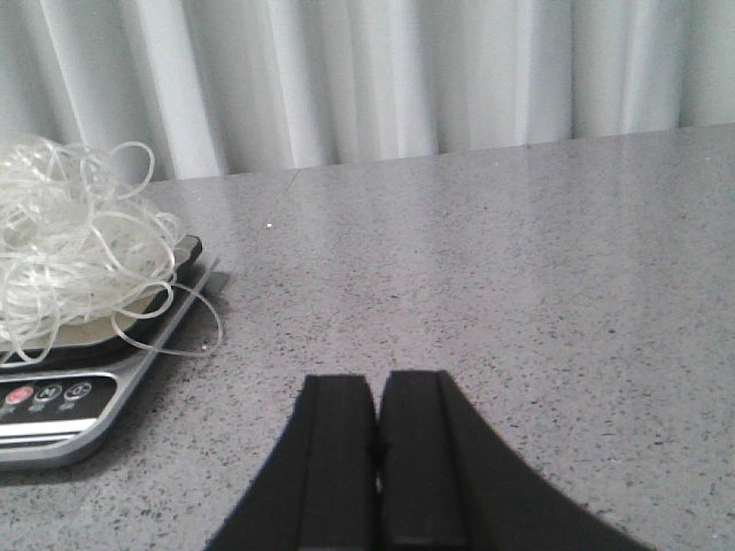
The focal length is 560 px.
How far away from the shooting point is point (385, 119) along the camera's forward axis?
68.5 cm

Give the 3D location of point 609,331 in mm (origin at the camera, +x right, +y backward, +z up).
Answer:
(127, -294, -36)

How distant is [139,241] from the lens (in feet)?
1.07

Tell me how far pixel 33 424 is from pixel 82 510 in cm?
4.6

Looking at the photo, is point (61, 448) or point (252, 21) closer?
point (61, 448)

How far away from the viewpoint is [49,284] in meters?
0.28

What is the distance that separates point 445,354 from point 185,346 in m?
0.15

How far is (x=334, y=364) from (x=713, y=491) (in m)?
0.17

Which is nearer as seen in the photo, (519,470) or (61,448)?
(519,470)

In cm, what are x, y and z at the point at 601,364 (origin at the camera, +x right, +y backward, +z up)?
(11.3, -27.0, -4.8)

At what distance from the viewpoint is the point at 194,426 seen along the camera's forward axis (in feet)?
0.87

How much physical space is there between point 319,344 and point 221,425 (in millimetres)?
73

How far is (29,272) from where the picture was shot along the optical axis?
0.936 feet

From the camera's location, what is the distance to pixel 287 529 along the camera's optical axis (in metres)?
0.07

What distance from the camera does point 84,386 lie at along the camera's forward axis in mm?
267

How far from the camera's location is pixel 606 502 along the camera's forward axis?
7.85 inches

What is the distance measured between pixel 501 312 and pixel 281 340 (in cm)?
12.7

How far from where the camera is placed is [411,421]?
0.301 feet

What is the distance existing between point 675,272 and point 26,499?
1.167 feet

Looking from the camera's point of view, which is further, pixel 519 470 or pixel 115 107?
pixel 115 107

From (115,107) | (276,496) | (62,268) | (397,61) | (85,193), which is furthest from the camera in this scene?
(115,107)

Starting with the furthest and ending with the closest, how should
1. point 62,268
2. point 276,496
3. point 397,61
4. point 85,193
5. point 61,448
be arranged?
1. point 397,61
2. point 85,193
3. point 62,268
4. point 61,448
5. point 276,496

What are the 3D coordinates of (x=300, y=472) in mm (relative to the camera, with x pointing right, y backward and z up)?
(-9, -79, -29)
